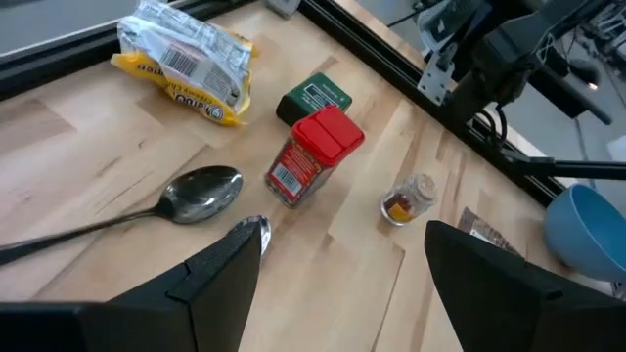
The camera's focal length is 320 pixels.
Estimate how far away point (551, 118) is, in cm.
339.4
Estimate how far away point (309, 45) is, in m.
0.483
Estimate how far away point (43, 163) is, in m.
0.233
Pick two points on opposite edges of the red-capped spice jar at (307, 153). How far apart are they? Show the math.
Actual span ≈ 10.0 cm
Opposite edges: (271, 190), (346, 115)
Span in pixels = √((346 - 271)² + (190 - 115)²) = 106 px
